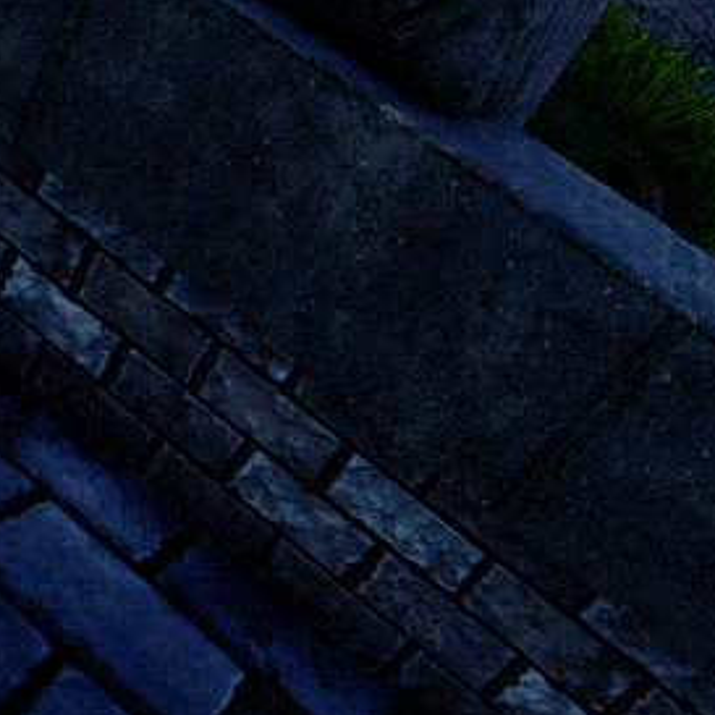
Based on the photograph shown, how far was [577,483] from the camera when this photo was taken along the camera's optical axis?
1.69 meters

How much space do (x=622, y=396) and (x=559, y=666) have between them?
24.0 inches

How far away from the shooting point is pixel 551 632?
5.90ft

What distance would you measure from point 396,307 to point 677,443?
56 cm

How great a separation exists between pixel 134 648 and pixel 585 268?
3.68 ft

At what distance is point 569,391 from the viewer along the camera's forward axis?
5.41 feet

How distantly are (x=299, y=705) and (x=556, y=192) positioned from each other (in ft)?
4.00

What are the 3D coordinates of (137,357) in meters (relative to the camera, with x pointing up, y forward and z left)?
(0.00, 1.94, 0.53)

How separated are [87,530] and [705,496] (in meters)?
1.24

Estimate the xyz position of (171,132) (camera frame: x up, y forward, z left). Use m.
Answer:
(0.47, 1.75, 0.40)

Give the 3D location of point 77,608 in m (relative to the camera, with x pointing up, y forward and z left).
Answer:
(-0.51, 1.60, 0.57)

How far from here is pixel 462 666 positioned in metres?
1.89

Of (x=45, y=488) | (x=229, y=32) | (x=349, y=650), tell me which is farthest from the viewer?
(x=349, y=650)

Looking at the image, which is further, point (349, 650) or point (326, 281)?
point (349, 650)

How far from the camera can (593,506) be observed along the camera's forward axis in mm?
1693

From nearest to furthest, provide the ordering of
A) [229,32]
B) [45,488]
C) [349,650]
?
[229,32]
[45,488]
[349,650]

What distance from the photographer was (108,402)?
6.57ft

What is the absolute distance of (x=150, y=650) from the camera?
5.35ft

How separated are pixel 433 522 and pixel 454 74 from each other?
94 cm

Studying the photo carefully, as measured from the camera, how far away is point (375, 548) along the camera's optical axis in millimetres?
1878

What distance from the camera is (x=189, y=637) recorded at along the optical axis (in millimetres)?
1721

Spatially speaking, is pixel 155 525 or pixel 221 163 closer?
pixel 221 163

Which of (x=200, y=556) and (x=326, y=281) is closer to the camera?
(x=326, y=281)
